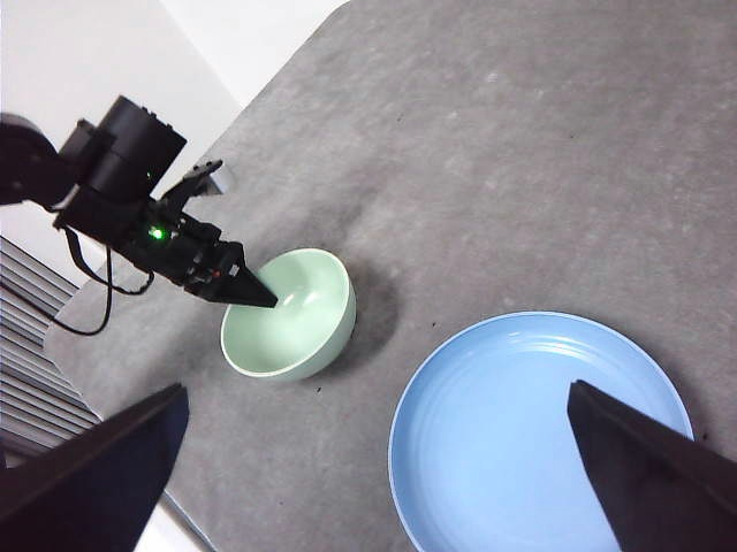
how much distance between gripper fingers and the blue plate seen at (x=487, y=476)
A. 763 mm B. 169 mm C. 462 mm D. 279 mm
D
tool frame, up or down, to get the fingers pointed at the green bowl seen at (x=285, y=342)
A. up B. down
B
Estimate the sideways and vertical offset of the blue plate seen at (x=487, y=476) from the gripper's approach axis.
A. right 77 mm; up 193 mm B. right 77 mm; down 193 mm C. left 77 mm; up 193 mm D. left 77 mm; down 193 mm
B
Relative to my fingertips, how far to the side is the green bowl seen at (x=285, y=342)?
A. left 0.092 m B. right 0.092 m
A
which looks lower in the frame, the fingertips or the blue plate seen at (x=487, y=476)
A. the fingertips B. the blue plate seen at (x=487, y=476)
B
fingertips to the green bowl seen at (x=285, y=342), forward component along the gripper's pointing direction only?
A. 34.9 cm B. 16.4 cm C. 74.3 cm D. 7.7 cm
A
